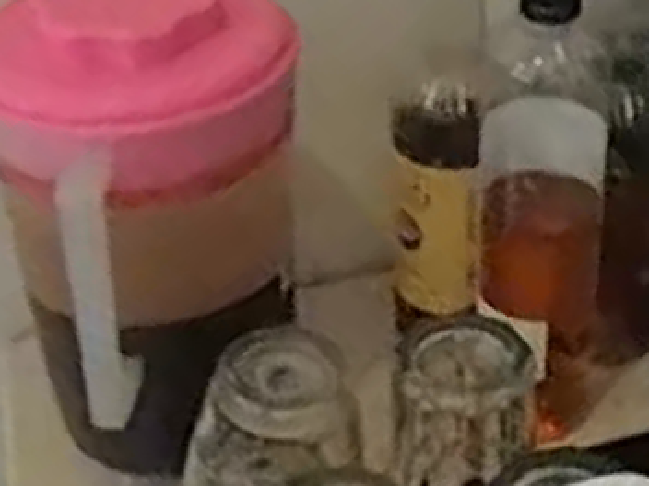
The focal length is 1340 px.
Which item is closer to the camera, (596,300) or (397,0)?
(596,300)

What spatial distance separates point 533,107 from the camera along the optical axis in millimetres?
691

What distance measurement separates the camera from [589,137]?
2.237 feet

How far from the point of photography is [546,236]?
0.70m

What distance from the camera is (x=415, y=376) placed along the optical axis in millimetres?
608

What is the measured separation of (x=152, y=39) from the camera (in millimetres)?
586

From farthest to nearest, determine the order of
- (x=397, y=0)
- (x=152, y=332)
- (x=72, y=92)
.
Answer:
1. (x=397, y=0)
2. (x=152, y=332)
3. (x=72, y=92)

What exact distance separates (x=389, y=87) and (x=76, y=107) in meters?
0.36

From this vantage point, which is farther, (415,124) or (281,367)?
(415,124)

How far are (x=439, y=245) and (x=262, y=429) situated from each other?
22.6 cm

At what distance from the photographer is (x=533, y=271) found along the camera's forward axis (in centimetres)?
71.2

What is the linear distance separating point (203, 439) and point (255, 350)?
0.04 m

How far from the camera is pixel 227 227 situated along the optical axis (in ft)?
2.06

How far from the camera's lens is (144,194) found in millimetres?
593

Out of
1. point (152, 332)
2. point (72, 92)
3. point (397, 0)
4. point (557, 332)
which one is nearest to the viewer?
point (72, 92)

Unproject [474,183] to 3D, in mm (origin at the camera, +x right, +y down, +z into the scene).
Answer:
(82, -33, 726)

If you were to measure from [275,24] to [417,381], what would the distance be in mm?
180

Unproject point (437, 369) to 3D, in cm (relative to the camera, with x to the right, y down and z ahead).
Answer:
(5.2, 5.8, 61.5)

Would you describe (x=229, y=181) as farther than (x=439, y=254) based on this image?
No

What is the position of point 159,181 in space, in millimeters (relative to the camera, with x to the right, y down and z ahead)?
(-71, -27, 591)

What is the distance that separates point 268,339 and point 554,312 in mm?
203

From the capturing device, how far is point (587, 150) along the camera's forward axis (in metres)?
0.69

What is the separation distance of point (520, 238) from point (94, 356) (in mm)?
237
